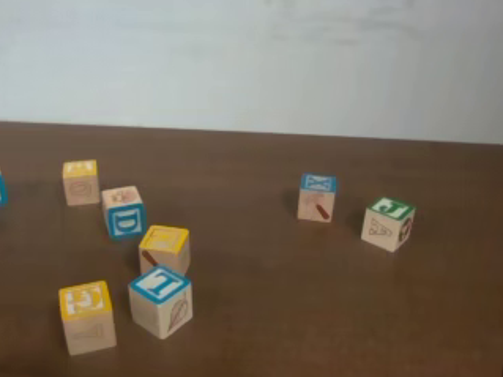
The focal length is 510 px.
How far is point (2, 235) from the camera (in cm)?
44.0
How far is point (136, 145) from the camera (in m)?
0.606
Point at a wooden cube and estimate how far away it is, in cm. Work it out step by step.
Location: (87, 311)
Edge pixels: (81, 286), (93, 351)
Span in the image = √((93 - 81)² + (351 - 286)²) = 66 px
Actual span ≈ 4.2 cm
Distance = focal length × actual span / span in the image = 510 × 4.2 / 66 = 32.5 cm
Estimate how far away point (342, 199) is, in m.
0.503
